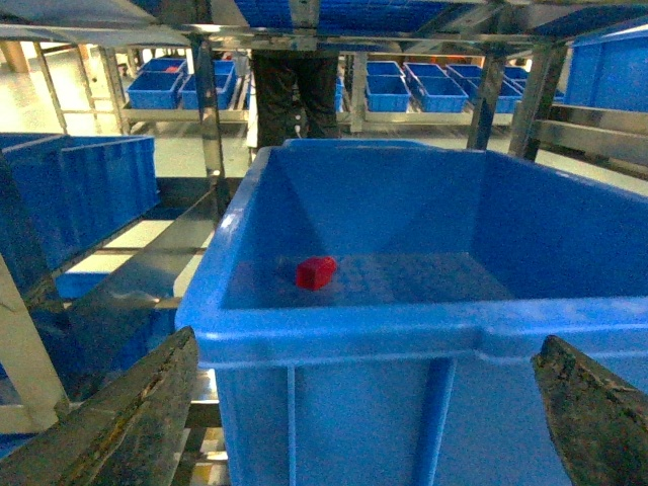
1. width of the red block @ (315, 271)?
55 millimeters.
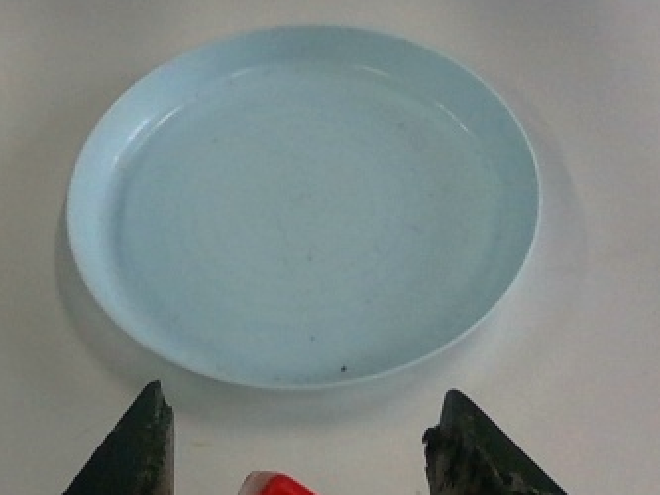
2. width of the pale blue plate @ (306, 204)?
186 millimeters.
